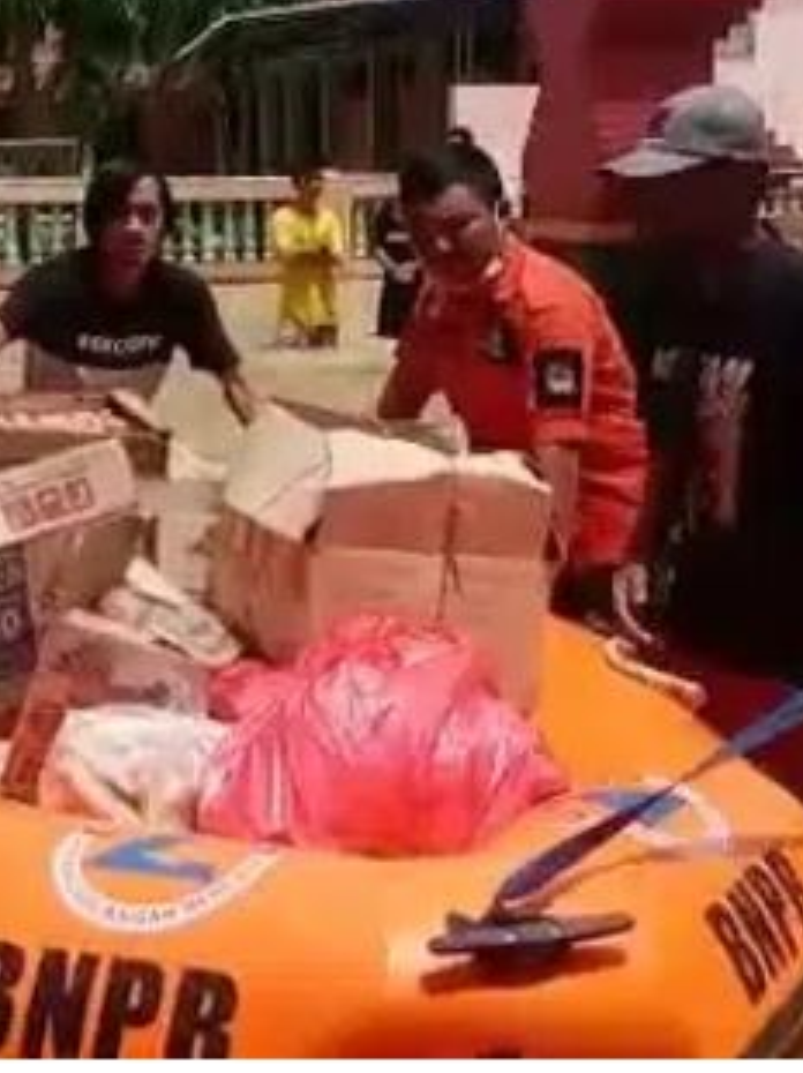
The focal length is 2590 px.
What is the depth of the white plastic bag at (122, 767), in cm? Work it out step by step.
Edge pixels: (49, 750), (209, 777)
True span: about 24.5 cm
Span in pixels = sqrt((209 - 49)^2 + (777 - 750)^2) = 162 px
Depth = focal length * true span / span in pixels = 2590 * 24.5 / 162 = 391.7 cm
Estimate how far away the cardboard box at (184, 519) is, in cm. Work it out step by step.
Edge pixels: (194, 447), (172, 580)
True span: about 24.1 cm
Span in pixels = sqrt((194 - 172)^2 + (580 - 447)^2) = 135 px
Depth = focal length * true span / span in pixels = 2590 * 24.1 / 135 = 462.4 cm
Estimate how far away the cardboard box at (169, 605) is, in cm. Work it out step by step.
Edge pixels: (123, 571), (236, 658)
True span: about 23.8 cm
Span in pixels = sqrt((236 - 123)^2 + (658 - 571)^2) = 143 px
Depth = focal length * true span / span in pixels = 2590 * 23.8 / 143 = 431.1 cm
